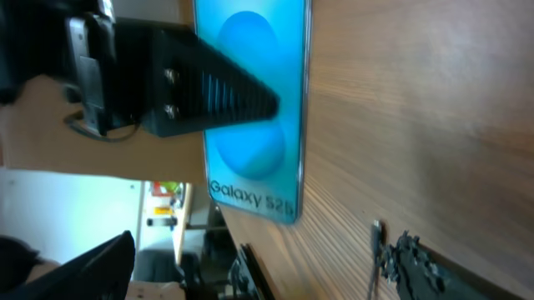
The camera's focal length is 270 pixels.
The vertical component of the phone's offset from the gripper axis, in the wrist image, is 69 mm up.
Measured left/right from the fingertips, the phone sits 3 mm to the left.
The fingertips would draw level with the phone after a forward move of 80 mm.
